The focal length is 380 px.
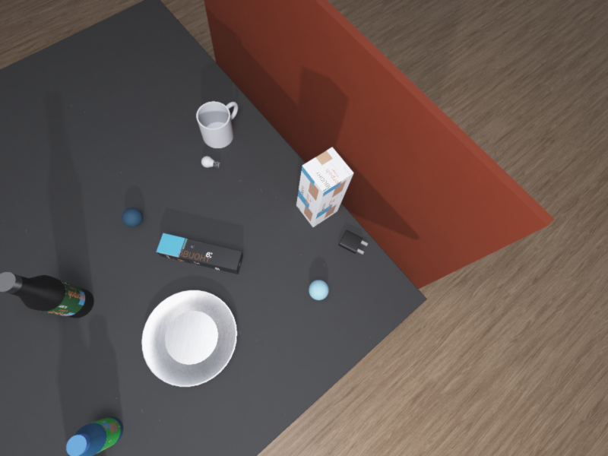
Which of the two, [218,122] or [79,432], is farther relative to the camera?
[218,122]

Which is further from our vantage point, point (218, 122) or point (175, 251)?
point (218, 122)

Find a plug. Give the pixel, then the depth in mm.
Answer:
(352, 242), 862 mm

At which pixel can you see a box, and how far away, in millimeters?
(323, 186), 701 millimeters

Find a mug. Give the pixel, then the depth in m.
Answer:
[216, 119], 0.941 m

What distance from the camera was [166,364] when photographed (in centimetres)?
75.4

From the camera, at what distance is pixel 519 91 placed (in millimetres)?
1992

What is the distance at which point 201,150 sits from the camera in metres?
0.927

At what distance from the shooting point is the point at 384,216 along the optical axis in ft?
3.642

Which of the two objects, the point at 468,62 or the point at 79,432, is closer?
the point at 79,432

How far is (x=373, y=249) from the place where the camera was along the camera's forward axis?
876mm

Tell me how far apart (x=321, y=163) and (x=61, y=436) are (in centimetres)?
70.3

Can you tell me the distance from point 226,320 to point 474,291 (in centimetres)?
121.8

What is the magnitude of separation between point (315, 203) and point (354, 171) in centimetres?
36.4

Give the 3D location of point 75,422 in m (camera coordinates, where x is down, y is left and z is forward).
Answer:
(0.368, 0.431, 0.719)

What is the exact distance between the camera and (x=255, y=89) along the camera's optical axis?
4.296ft

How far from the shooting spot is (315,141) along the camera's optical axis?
1.184 meters

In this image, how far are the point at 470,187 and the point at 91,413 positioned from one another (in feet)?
2.785

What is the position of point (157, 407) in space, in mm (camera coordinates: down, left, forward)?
(348, 283, 738)

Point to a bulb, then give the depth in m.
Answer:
(210, 162), 0.893 m

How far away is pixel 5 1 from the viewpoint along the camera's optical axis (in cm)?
193.3
